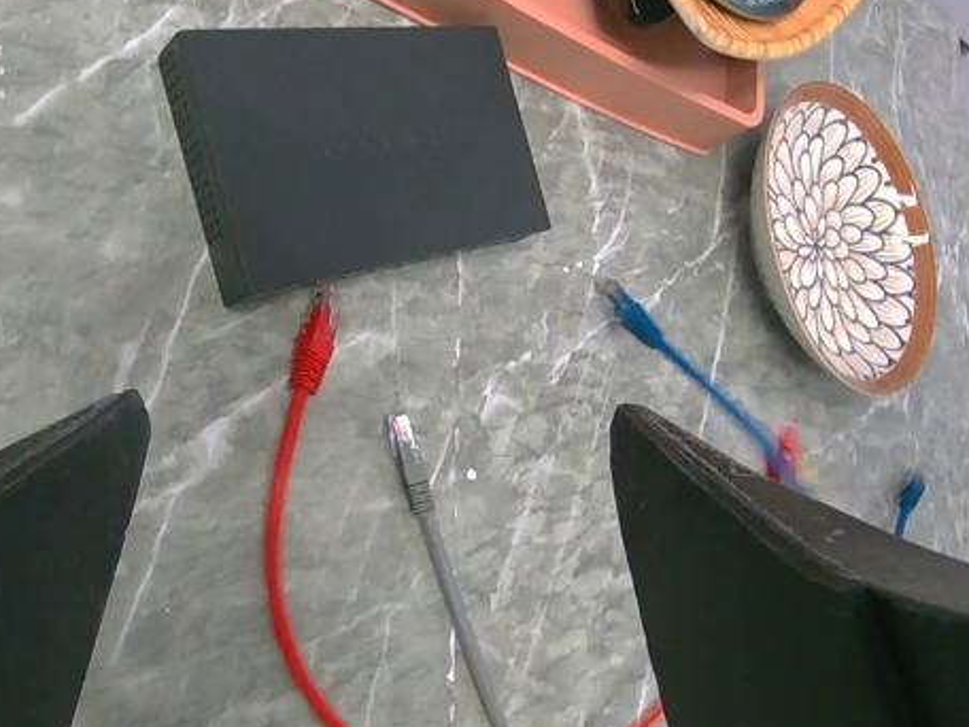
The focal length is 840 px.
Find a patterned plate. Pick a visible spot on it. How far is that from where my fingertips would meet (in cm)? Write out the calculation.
Where the fingertips would meet: at (374, 417), depth ≈ 14.9 cm
Patterned plate: at (840, 234), depth ≈ 57.1 cm
Forward = object depth − fingertip depth = 57.1 − 14.9 = 42.2 cm
Right of the fingertips ≈ 30.5 cm
Down from the fingertips ≈ -7.5 cm
Total distance = √(forward² + right² + down²) = √(42.2² + 30.5² + (-7.5)²) = 52.6 cm
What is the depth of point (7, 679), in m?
0.100
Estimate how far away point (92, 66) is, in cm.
30.2
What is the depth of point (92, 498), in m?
0.126
